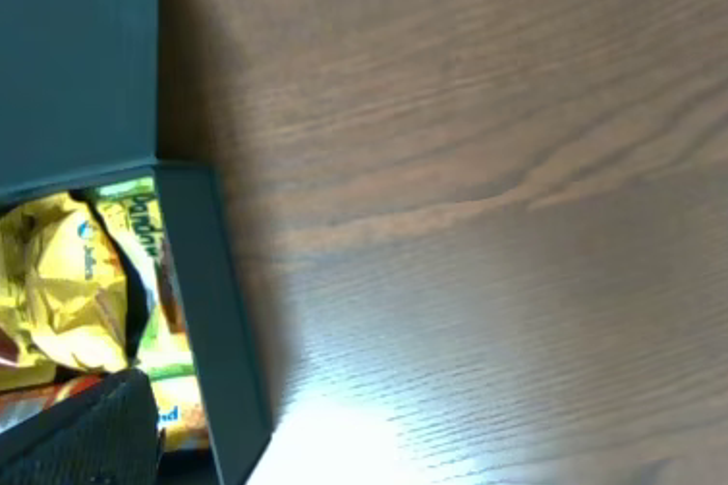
Work out how far the gripper fingertips are from the yellow Apollo snack packet seen at <76, 277>. Answer: 34 cm
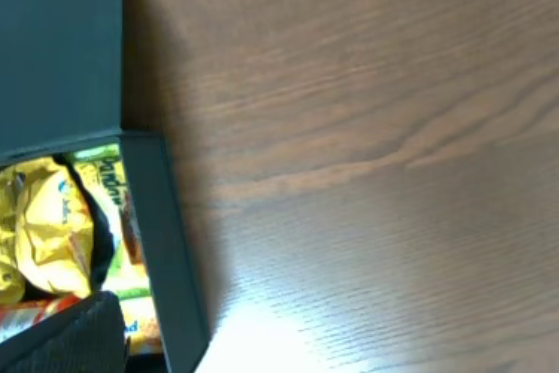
Work out how far the gripper fingertips are from the yellow Apollo snack packet seen at <54, 224>. Answer: 34 cm
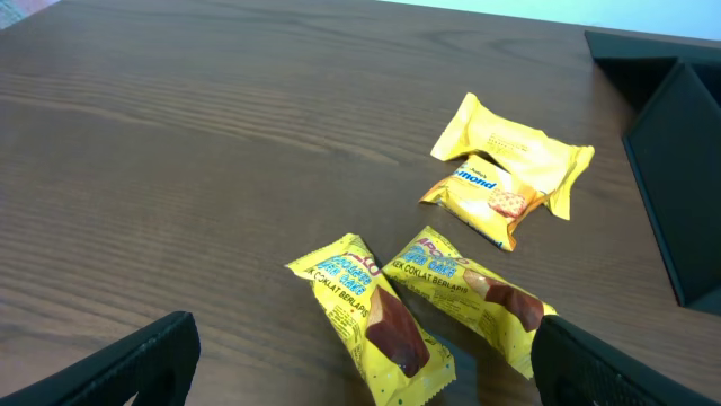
Work out how far the gripper fingertips are from the yellow Apollo snack packet seen at <544, 161>. Answer: 24 cm
